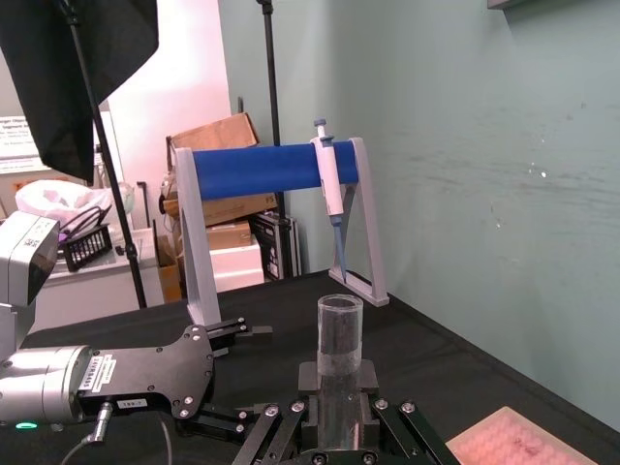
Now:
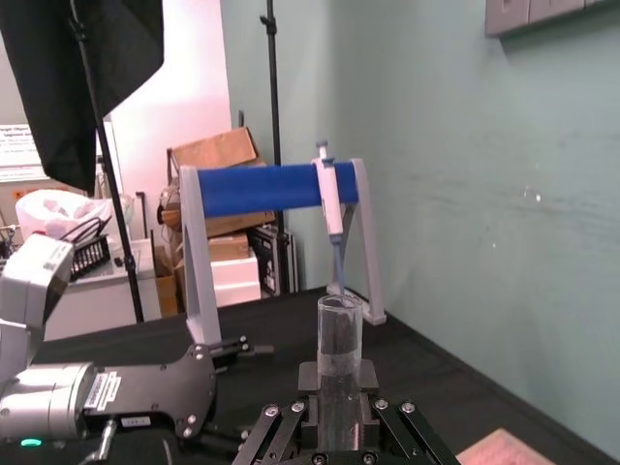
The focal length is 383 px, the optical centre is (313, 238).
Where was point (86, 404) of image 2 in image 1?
[81, 386]
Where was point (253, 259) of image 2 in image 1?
[255, 246]
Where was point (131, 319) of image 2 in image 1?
[134, 306]
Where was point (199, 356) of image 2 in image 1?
[195, 338]
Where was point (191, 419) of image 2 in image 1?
[188, 401]
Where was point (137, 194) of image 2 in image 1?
[138, 183]
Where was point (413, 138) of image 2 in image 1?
[414, 117]
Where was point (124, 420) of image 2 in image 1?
[120, 402]
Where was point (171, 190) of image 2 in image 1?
[172, 178]
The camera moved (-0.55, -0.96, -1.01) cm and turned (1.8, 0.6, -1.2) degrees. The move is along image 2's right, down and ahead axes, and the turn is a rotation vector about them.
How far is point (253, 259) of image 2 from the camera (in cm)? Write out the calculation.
Same point in image 1: (255, 246)
Lens distortion: small
Corrected for the turn = (255, 246) rotated by (-1.8, -0.6, 1.2) degrees = (251, 257)
Disparity in x = 251 − 253 = -2 px, too small to triangulate
Estimated depth ≈ 173.7 cm
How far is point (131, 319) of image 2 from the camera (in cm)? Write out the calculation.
Same point in image 1: (134, 306)
Lens distortion: small
Corrected for the turn = (134, 306) rotated by (-1.8, -0.6, 1.2) degrees = (126, 315)
Disparity in x = 126 − 131 = -5 px, too small to triangulate
Estimated depth ≈ 113.7 cm
